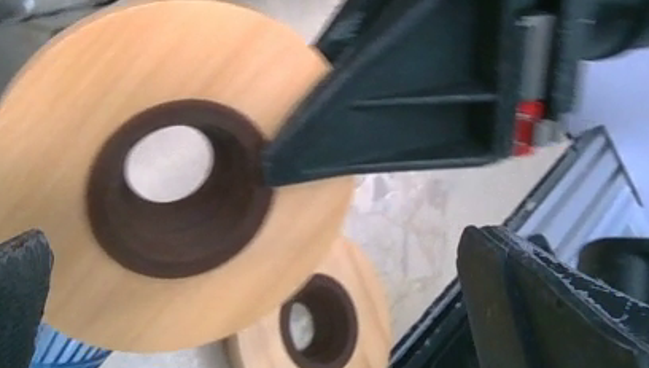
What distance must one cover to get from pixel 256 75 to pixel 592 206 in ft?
1.915

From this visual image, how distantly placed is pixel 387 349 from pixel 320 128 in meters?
0.273

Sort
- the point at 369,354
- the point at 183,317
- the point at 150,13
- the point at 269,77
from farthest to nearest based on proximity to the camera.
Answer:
the point at 369,354 > the point at 183,317 > the point at 269,77 > the point at 150,13

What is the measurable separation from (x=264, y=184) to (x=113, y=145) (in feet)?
0.158

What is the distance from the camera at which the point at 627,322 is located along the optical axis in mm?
95

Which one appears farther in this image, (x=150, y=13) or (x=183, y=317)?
(x=183, y=317)

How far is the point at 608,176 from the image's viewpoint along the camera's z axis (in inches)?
29.34

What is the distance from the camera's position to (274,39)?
0.669ft

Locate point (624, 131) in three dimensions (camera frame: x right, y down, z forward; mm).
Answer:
(324, -58, 746)

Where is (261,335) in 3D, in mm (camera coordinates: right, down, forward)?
(-36, 85, 397)

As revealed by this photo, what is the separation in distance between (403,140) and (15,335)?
13.5cm

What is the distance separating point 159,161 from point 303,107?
52 mm

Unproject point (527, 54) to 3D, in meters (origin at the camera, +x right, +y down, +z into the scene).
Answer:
(0.063, -0.040, 0.212)

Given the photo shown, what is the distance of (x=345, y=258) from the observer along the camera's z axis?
17.75 inches

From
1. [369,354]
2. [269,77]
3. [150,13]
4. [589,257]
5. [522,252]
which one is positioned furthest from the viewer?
[589,257]

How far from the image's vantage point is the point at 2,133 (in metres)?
0.185

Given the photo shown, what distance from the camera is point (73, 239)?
0.204 m

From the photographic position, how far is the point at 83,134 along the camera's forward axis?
193mm

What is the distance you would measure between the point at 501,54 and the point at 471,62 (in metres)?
0.010

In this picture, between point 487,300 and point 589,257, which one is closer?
point 487,300

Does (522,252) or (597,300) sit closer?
(597,300)

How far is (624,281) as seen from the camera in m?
0.458

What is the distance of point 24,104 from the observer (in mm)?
184
